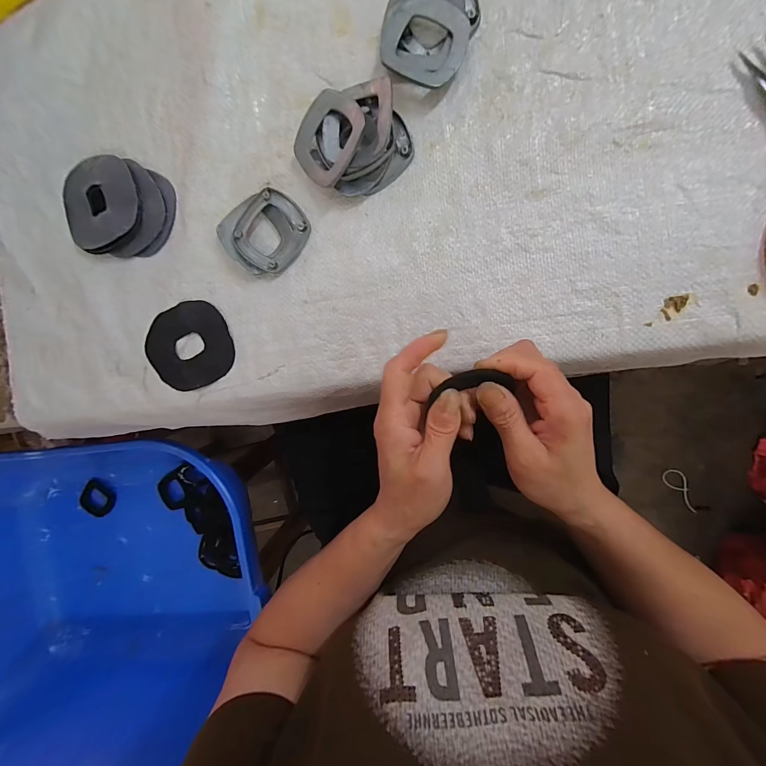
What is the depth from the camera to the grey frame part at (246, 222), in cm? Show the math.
Opposite edges: (295, 202), (236, 261)
Actual size parallel to the image plane: about 7.2 cm
Size in pixels = sqrt((295 - 236)^2 + (261 - 202)^2) = 83 px
Focal length: about 350 px
Depth = focal length * actual size / size in pixels = 350 * 7.2 / 83 = 30.4 cm
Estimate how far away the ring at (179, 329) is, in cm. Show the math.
Opposite edges: (144, 346), (234, 346)
Actual size parallel to the image plane: about 8.4 cm
Size in pixels = 234 - 144 = 90 px
Depth = focal length * actual size / size in pixels = 350 * 8.4 / 90 = 32.7 cm
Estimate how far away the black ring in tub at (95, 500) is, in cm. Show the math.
Opposite edges: (82, 490), (114, 507)
Actual size parallel to the image plane: about 6.8 cm
Size in pixels = sqrt((114 - 82)^2 + (507 - 490)^2) = 36 px
Depth = focal length * actual size / size in pixels = 350 * 6.8 / 36 = 66.1 cm
